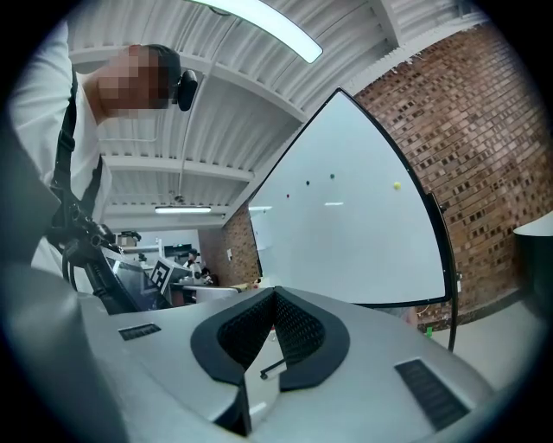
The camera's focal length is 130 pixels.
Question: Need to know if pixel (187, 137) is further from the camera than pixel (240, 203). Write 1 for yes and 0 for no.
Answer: 0

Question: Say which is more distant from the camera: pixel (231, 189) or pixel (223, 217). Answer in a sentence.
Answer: Depth comparison of pixel (231, 189) and pixel (223, 217): the farther is pixel (223, 217).

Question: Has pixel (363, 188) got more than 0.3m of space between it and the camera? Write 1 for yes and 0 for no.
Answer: 1

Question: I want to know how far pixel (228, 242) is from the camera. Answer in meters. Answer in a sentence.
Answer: Seen from the camera, pixel (228, 242) lies at a depth of 3.68m.

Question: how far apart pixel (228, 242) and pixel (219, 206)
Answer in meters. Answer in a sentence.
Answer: Measured in 3D, the distance from pixel (228, 242) to pixel (219, 206) is 1.11m.

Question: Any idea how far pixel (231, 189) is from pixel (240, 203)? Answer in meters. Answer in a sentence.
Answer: The distance from pixel (231, 189) to pixel (240, 203) is 0.45m.

